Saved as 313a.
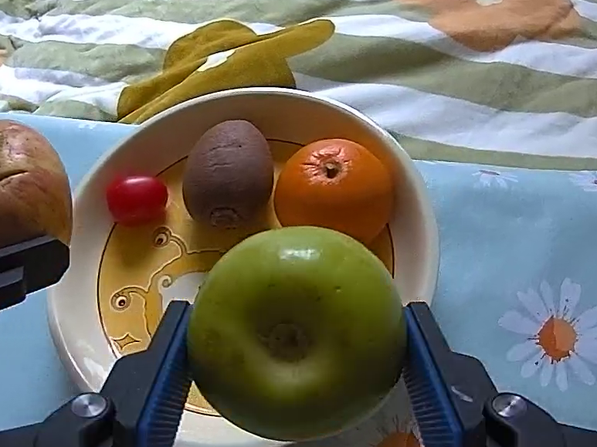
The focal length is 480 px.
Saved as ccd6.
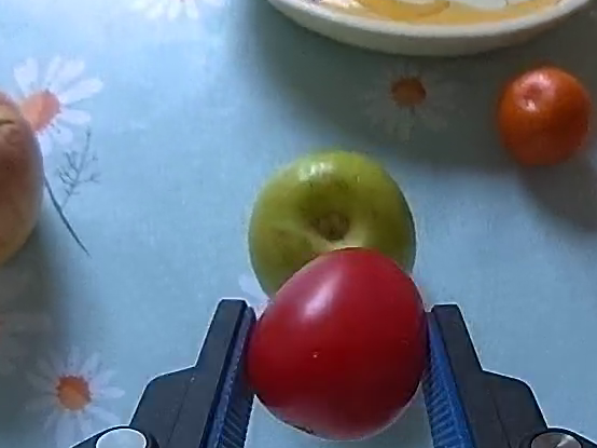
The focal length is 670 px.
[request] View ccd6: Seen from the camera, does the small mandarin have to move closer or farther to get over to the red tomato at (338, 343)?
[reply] closer
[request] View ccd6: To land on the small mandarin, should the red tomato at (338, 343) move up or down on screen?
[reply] up
